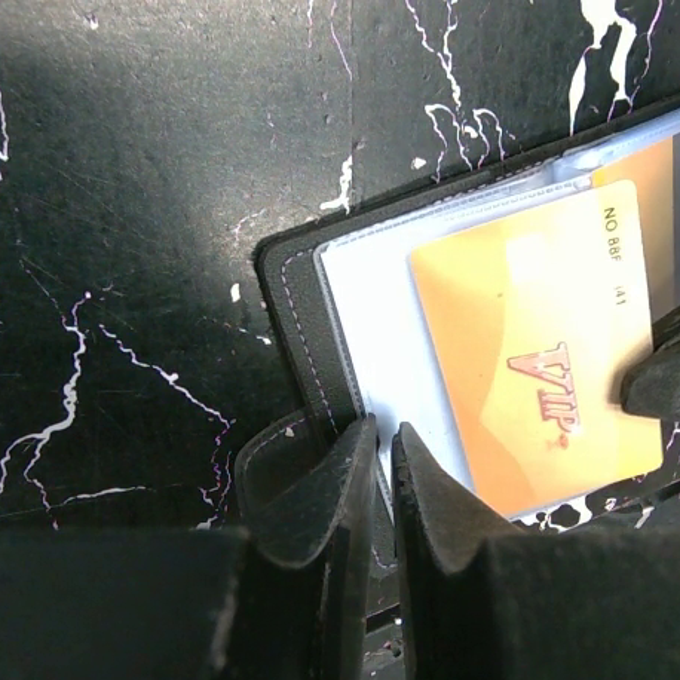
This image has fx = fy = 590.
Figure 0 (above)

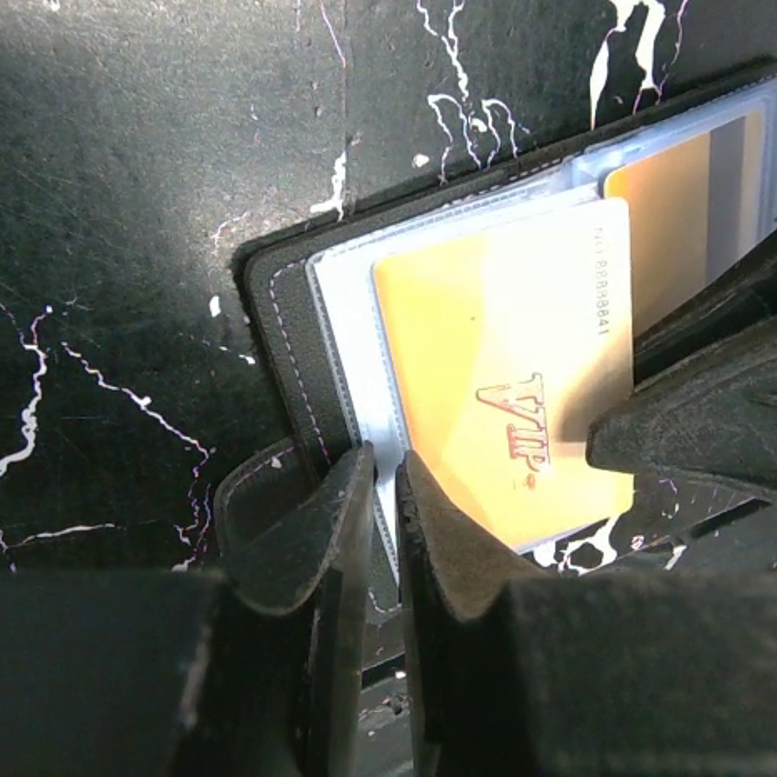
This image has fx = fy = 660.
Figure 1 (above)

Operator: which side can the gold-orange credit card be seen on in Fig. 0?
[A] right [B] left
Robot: A
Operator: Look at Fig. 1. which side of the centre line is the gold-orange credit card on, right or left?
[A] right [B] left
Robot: A
